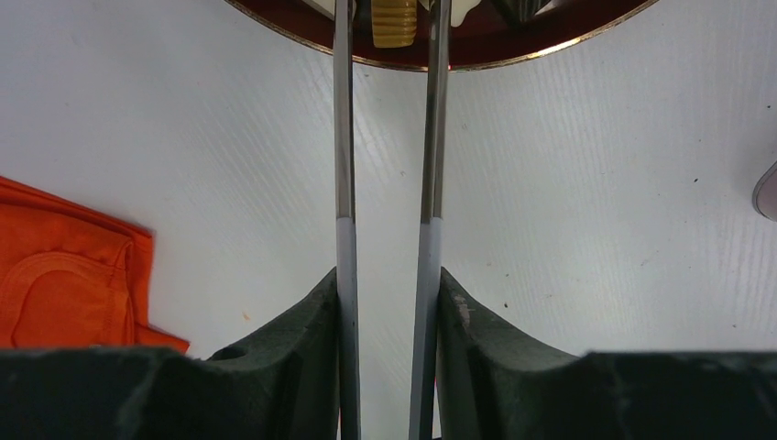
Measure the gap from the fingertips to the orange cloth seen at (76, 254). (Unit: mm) Approximately 212 millimetres.
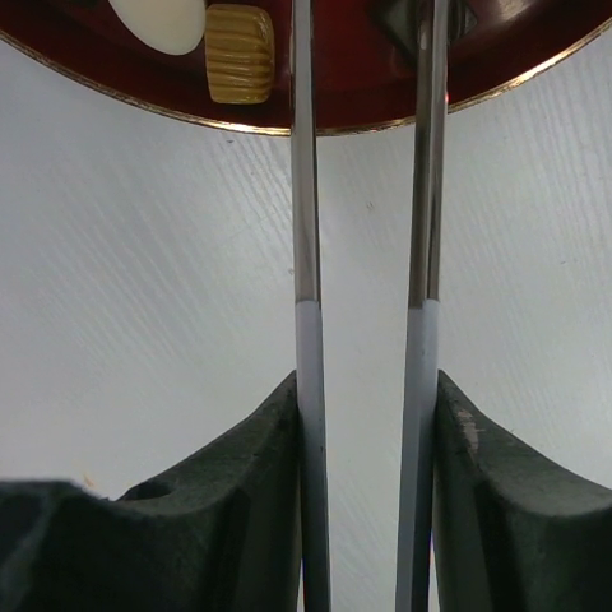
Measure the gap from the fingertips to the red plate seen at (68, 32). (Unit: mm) Approximately 145 millimetres.
